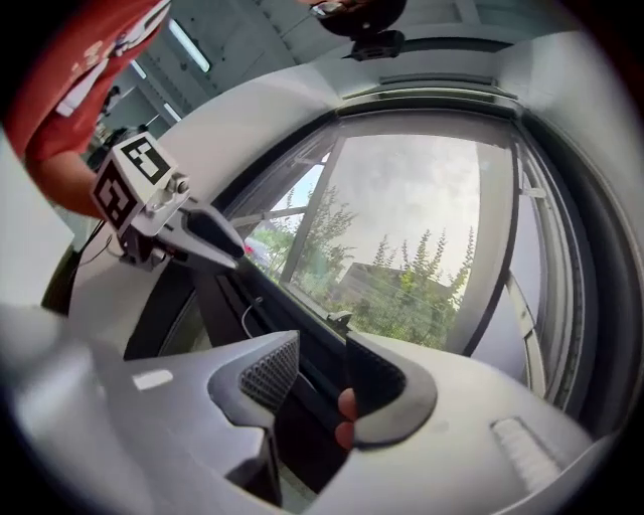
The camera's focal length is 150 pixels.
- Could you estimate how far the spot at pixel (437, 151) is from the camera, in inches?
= 14.8
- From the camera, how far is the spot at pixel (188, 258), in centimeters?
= 13.9
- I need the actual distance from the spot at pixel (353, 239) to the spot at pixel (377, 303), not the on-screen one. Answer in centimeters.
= 22.4
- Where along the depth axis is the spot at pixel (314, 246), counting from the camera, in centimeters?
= 61.6
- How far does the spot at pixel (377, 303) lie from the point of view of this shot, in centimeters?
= 44.3
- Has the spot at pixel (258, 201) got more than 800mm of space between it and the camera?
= Nope
